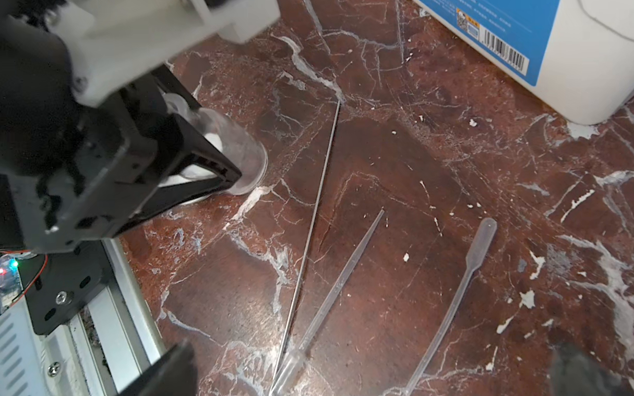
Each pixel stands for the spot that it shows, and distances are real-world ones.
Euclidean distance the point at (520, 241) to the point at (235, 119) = 10.7 in
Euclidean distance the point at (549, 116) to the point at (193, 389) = 10.8 in
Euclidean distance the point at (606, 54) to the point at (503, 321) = 6.3 in
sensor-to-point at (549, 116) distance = 9.6 in
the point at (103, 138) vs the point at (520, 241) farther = the point at (520, 241)
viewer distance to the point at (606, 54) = 6.2 in
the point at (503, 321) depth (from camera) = 8.8 in
